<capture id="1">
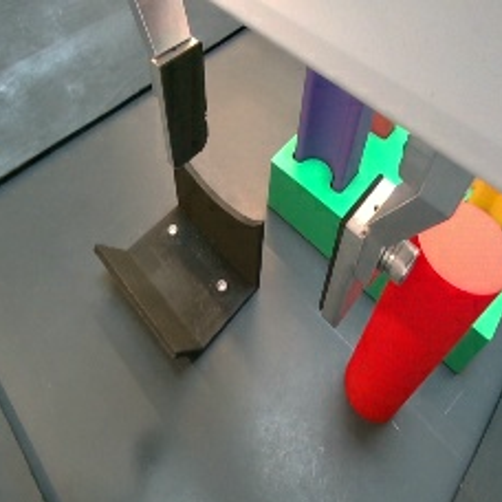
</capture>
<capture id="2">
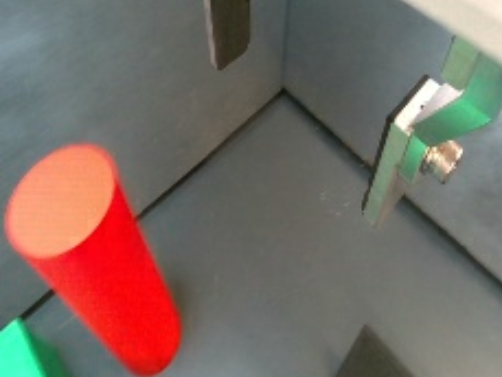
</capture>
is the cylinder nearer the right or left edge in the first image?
right
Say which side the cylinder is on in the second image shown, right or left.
left
